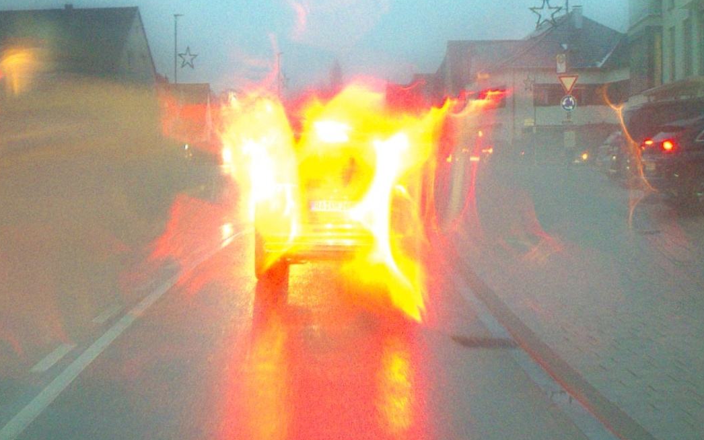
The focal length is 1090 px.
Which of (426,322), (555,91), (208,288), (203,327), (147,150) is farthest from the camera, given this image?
(555,91)

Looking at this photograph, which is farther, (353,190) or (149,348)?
(353,190)

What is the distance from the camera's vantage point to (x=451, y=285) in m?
12.2

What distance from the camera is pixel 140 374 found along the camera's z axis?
7120 millimetres

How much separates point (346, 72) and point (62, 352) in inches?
185

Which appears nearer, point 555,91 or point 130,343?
point 130,343

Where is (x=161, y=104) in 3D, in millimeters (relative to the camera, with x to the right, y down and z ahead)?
(-10402, -5989, 58579)

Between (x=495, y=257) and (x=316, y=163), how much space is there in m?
4.24

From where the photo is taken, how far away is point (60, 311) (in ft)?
32.0

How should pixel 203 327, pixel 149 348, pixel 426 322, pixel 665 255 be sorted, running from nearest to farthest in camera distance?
1. pixel 149 348
2. pixel 203 327
3. pixel 426 322
4. pixel 665 255

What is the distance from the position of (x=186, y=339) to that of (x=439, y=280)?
4.06 meters

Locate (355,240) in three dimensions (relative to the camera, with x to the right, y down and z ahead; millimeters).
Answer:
(26, 198, 11246)

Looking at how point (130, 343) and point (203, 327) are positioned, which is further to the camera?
point (203, 327)

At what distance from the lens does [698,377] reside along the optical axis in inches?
283

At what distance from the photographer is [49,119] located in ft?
159

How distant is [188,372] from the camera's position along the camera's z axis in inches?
287

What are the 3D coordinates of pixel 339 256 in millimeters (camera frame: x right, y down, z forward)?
(-135, 357, 11310)

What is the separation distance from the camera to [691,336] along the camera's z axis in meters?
8.49

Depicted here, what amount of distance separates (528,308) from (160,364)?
4.05 metres

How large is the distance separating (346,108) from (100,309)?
3.23m

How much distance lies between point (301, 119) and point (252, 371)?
4346mm

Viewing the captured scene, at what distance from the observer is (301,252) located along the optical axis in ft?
37.1

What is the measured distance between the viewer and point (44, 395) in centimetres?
659
